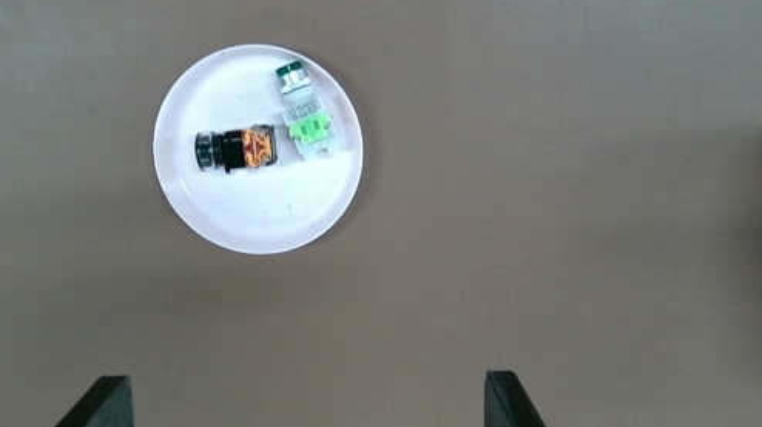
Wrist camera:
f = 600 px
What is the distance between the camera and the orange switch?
approx. 51.1 centimeters

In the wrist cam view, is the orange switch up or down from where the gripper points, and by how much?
4.2 centimeters up

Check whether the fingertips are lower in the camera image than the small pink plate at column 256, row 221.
yes

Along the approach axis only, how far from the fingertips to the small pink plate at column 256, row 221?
approx. 38.2 centimeters

